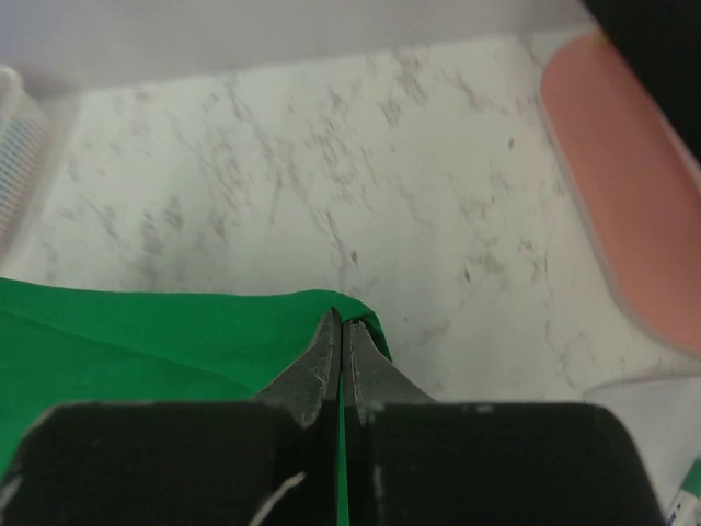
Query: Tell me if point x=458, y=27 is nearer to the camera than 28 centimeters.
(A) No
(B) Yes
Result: A
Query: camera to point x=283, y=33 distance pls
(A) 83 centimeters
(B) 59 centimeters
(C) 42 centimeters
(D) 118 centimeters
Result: B
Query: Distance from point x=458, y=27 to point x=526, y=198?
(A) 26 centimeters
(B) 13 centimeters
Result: A
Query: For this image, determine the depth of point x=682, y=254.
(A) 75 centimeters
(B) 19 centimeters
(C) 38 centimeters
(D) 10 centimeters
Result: C
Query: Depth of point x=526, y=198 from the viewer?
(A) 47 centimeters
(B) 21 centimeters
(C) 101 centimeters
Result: A
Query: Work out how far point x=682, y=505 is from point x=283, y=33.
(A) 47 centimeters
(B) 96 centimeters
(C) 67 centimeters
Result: C
